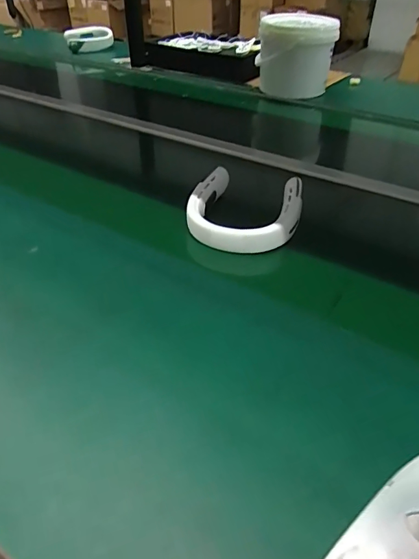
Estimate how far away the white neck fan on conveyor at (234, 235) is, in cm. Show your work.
Endpoints: (186, 208), (302, 208)
Physical span ≈ 19.5 cm
Span in the image = 302 − 186 = 116 px
Focal length ≈ 420 px
Depth = focal length × physical span ÷ span in the image = 420 × 19.5 ÷ 116 = 70.6 cm
